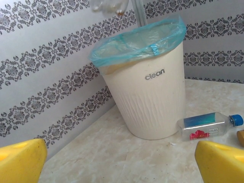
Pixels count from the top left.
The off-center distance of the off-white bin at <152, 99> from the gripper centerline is 8.4 cm to the right.
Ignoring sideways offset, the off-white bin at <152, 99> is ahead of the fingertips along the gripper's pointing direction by 27.6 cm.
